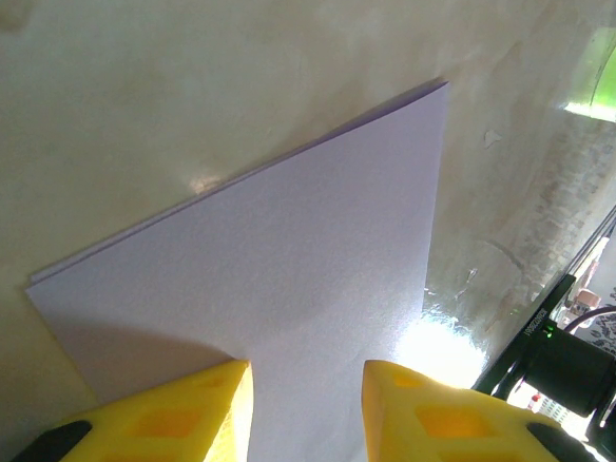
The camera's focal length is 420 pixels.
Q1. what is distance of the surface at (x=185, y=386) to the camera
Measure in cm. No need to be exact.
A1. roughly 8 centimeters

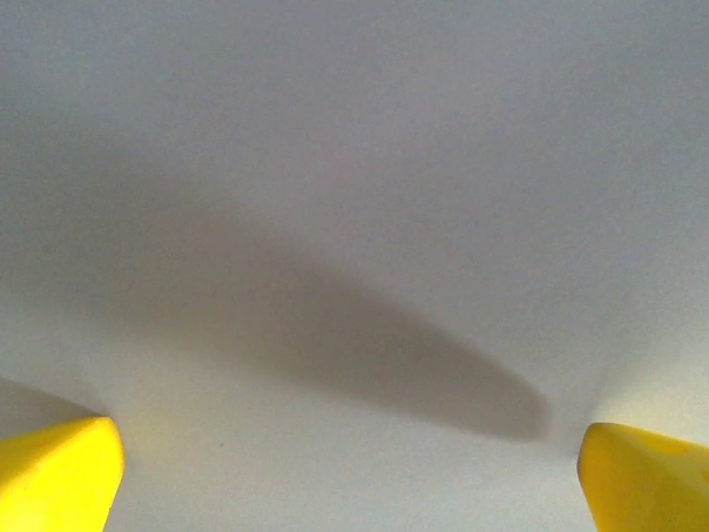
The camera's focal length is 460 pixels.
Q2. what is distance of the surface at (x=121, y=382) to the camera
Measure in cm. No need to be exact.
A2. roughly 9 centimeters

